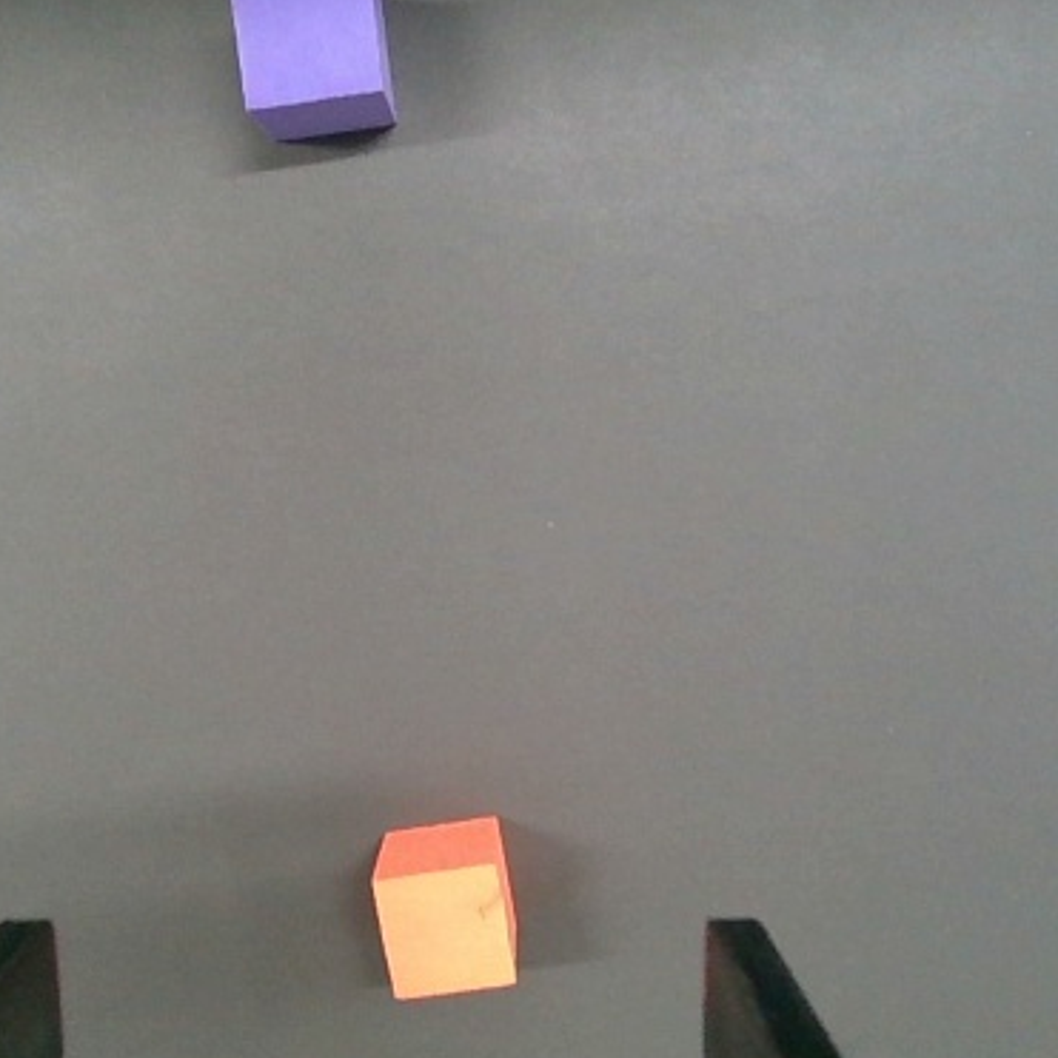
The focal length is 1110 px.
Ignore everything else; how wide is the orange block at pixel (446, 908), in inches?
about 2.6 inches
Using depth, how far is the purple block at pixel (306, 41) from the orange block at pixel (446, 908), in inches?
about 15.6 inches
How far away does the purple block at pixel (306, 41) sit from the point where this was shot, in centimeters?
about 47.1 centimeters
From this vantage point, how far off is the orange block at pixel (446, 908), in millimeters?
about 528 millimeters
